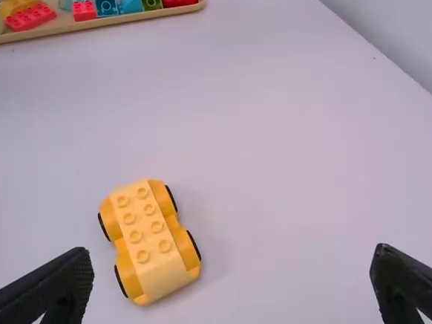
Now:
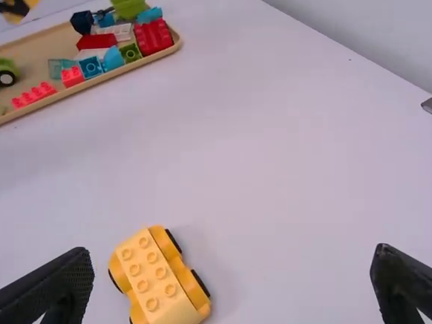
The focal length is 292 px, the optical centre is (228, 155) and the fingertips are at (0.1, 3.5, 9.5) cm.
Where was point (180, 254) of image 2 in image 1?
[176, 213]
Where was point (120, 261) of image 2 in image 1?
[114, 208]
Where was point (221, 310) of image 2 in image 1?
[209, 275]
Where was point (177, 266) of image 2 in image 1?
[172, 224]
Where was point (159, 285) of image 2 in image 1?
[153, 238]
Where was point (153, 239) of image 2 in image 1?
[152, 192]
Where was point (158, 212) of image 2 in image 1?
[157, 167]
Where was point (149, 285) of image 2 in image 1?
[142, 237]
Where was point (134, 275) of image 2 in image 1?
[128, 223]
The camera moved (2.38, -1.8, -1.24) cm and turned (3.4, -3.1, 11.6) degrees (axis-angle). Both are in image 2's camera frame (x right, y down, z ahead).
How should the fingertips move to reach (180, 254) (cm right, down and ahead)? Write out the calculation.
In image 1: (176, 213)
Lens distortion: small
With the camera's turn undone = (176, 213) rotated by (-3.4, 3.1, -11.6) degrees = (206, 238)
Disparity in x = 206 - 180 = 26 px
Pixels from centre = 206 - 228 = -22 px
Depth = (focal length · move right - pixels from centre · move ahead) / disparity = (292 · 2.38 - (-22) · (-1.24)) / 26 = (694.96 - 27.28) / 26 = 667.68 / 26 = 25.7 cm
Right of the camera = (x - centre x) · depth / focal length = (180 - 228) · 25.7 / 292 = -4.2 cm
Down from the camera = (y - centre y) · depth / focal length = (254 - 155) · 25.7 / 292 = 8.7 cm
From the fingertips = (right, down, depth) - fingertips = (-4.2, 8.7, 25.7) - (0.1, 3.5, 9.5) = (-4.3, 5.2, 16.2) cm
Between the fingers? no
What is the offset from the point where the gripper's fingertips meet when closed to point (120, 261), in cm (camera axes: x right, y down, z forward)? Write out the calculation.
In image 1: (114, 208)
Lens distortion: small
With the camera's turn undone = (114, 208) rotated by (-3.4, 3.1, -11.6) degrees = (145, 245)
Disparity in x = 145 - 120 = 25 px
Pixels from centre = 145 - 228 = -83 px
Depth = (focal length · move right - pixels from centre · move ahead) / disparity = (292 · 2.38 - (-83) · (-1.24)) / 25 = (694.96 - 102.92) / 25 = 592.04 / 25 = 23.7 cm
Right of the camera ≈ -8.9 cm
Down from the camera ≈ 8.7 cm
From the fingertips = (right, down, depth) - fingertips = (-8.9, 8.7, 23.7) - (0.1, 3.5, 9.5) = (-9.0, 5.2, 14.2) cm
Between the fingers? no
